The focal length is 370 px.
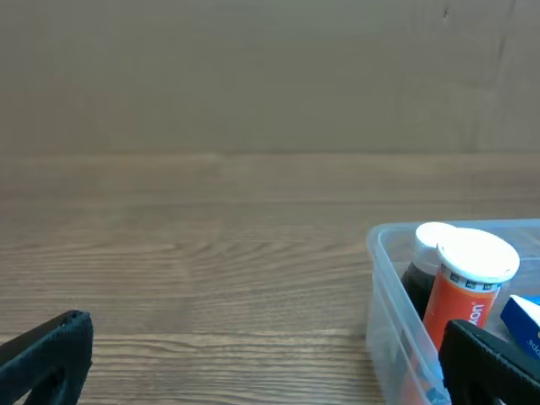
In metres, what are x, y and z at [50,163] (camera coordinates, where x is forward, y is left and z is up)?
(0.581, 0.354, 0.063)

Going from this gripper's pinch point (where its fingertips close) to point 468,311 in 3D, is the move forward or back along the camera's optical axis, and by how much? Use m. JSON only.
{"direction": "forward", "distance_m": 0.074}

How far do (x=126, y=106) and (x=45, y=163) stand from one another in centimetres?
16.0

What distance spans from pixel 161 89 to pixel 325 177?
291 mm

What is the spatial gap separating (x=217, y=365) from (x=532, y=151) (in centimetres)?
65.4

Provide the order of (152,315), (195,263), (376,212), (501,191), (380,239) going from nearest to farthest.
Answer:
(380,239), (152,315), (195,263), (376,212), (501,191)

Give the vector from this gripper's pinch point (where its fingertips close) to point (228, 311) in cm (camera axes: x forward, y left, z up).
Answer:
(22.3, 3.4, -6.1)

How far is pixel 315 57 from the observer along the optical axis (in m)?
0.56

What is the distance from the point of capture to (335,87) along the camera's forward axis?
1.906 ft

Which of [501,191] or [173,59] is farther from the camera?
[173,59]

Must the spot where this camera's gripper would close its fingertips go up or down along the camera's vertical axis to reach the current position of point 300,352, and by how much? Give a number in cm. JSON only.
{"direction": "down", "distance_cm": 8.3}

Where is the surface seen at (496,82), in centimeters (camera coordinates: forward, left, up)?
(58.5, -36.3, 19.2)

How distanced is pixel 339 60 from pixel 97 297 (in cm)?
46.5

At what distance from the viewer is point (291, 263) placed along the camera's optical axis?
37.5 centimetres

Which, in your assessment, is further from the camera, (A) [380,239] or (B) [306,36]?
(B) [306,36]

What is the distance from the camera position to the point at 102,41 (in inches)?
21.11

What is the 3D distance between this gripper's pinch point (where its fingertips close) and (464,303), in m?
0.12

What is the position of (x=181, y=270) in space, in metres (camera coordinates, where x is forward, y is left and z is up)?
(0.363, 0.088, -0.068)

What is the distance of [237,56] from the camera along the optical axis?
1.816 ft

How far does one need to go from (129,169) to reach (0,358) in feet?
1.74

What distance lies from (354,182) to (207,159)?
23.9 centimetres

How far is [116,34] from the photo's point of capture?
53.2cm

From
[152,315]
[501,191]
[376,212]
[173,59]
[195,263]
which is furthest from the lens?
[173,59]

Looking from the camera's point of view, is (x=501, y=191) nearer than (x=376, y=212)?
No

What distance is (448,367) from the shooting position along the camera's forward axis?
0.09 metres

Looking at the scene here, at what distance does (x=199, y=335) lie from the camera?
11.64 inches

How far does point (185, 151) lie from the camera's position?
62.4 centimetres
